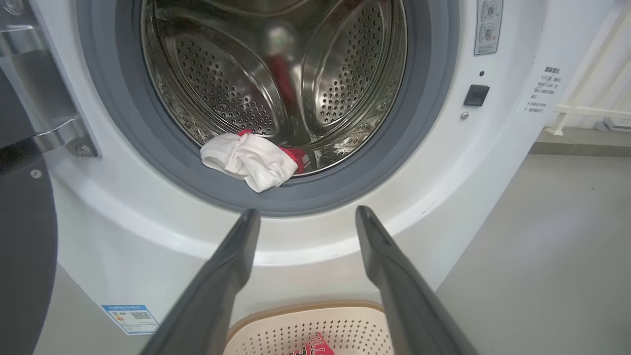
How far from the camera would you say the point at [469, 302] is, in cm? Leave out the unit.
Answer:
57.9
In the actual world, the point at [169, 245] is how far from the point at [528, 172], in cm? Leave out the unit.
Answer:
149.5
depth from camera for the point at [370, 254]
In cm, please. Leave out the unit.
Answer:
8.2
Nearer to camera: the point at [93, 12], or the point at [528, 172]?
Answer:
point at [93, 12]
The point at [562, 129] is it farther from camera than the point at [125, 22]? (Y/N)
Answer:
Y
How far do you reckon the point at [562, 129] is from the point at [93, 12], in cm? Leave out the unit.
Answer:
200.4
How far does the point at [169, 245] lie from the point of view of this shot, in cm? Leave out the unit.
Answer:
30.7
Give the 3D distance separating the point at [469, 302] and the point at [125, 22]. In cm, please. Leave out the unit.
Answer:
78.6
